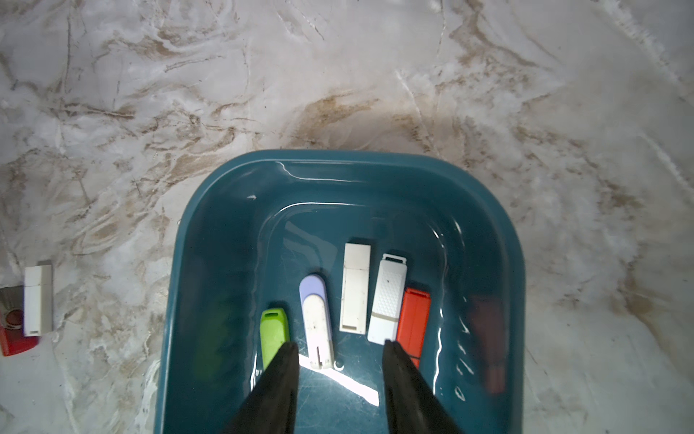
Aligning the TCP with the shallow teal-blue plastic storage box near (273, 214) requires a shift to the left.
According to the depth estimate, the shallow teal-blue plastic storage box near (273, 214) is 18.2 centimetres from the camera.
